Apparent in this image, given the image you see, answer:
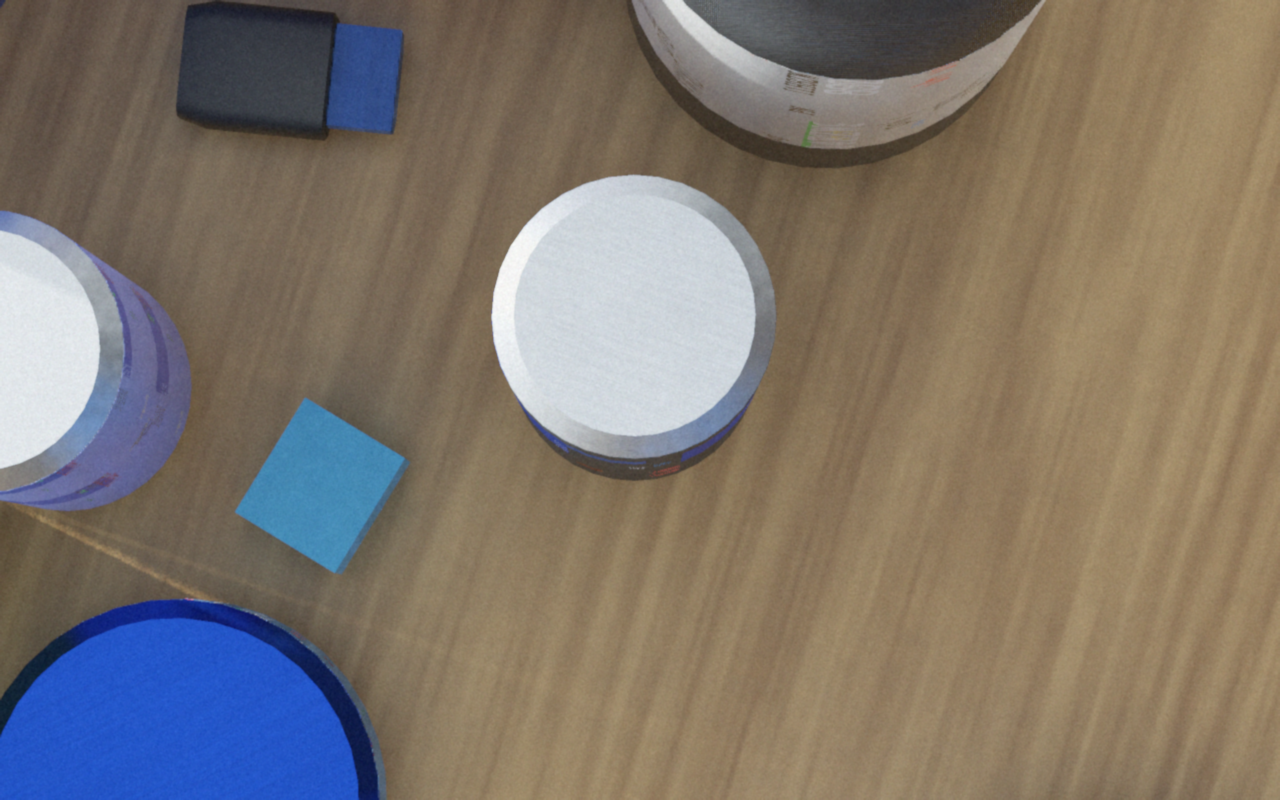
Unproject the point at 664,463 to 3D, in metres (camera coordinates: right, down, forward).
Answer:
(0.005, 0.012, 0.869)

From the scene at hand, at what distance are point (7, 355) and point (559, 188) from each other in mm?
173

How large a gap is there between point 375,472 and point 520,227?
66 millimetres

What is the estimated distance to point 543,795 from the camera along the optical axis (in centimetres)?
95.2

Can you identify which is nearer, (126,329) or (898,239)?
(126,329)

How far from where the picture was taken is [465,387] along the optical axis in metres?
0.957

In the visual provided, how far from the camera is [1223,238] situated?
37.73 inches

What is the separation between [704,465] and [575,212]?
143 mm

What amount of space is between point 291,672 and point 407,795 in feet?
0.162

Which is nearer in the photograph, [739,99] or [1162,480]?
[739,99]

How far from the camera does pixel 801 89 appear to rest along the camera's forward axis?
828 mm

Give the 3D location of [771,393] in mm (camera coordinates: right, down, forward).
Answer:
(28, -1, 957)

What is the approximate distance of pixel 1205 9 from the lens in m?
0.961

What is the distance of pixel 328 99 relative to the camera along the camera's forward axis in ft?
3.104

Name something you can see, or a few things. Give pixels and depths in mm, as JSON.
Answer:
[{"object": "block", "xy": [322, 486], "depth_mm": 933}, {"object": "can", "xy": [634, 325], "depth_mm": 823}]

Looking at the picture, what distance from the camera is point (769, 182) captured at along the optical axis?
0.959 m

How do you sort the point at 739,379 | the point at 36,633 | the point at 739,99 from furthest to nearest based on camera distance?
the point at 36,633 > the point at 739,99 > the point at 739,379

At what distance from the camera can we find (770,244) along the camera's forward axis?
0.958 meters
